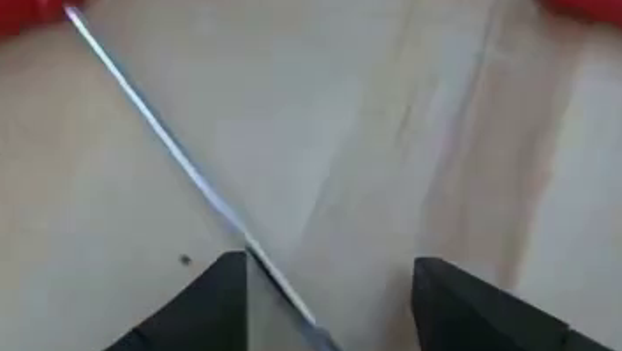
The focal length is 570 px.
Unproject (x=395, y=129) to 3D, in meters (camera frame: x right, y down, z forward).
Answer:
(0.018, -0.010, 0.125)

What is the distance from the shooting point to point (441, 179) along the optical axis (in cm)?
12.4

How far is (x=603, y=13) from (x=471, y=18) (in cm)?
3.0

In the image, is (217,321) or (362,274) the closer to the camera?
(217,321)

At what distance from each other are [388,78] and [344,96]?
0.01m

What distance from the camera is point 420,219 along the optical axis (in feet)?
0.39

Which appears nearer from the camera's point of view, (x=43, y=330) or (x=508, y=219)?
(x=43, y=330)

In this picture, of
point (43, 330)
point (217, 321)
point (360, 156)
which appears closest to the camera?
point (217, 321)

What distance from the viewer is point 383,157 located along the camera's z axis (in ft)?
0.40

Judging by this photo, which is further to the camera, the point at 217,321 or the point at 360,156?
the point at 360,156

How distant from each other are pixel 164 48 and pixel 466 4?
7.1cm

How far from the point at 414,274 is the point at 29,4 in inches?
3.67

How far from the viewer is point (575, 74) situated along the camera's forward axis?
13.7 centimetres

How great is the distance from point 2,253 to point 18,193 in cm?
1.2

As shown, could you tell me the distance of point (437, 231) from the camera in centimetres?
12.0

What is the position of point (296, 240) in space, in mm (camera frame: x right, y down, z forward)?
(-3, 13, 115)

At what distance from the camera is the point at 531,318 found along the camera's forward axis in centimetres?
7.9

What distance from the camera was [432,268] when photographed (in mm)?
99

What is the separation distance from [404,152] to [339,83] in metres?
0.02

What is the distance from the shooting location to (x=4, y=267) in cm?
10.4

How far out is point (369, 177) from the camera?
12.1 centimetres

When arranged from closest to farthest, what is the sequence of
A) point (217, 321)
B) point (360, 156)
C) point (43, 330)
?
1. point (217, 321)
2. point (43, 330)
3. point (360, 156)

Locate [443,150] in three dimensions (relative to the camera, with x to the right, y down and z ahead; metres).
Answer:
(0.029, -0.005, 0.126)
